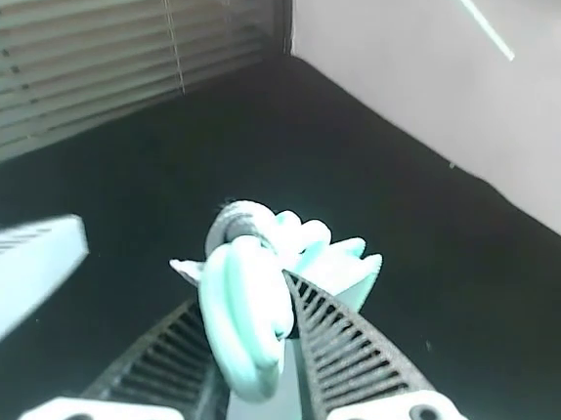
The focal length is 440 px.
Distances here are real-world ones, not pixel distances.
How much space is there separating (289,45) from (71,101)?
0.344 m

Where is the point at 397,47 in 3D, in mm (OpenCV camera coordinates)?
(143, -200, 543)

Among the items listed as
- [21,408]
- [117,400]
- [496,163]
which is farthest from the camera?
[496,163]

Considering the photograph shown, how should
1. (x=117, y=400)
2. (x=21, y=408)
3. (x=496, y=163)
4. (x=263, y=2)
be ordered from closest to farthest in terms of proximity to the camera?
(x=117, y=400), (x=21, y=408), (x=496, y=163), (x=263, y=2)

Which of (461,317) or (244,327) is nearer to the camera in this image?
(244,327)

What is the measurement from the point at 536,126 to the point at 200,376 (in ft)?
1.524

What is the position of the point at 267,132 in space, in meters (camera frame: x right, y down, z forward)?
(-0.019, -0.113, 0.641)

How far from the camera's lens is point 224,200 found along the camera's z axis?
1.787 feet

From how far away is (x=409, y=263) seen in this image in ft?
1.543

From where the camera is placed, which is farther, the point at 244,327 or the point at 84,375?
the point at 84,375

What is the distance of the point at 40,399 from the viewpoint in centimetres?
38.3

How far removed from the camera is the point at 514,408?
0.360 m

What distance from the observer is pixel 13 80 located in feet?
1.769

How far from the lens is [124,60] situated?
59.8cm

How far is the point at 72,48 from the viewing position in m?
0.552

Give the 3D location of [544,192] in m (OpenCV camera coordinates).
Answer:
(0.284, -0.018, 0.478)

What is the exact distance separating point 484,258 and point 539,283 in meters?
0.056

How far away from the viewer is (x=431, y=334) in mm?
411

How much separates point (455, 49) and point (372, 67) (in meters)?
0.138

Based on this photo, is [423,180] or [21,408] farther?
[423,180]

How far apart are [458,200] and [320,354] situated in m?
0.487

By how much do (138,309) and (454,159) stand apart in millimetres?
414

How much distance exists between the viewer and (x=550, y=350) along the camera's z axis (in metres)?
0.398
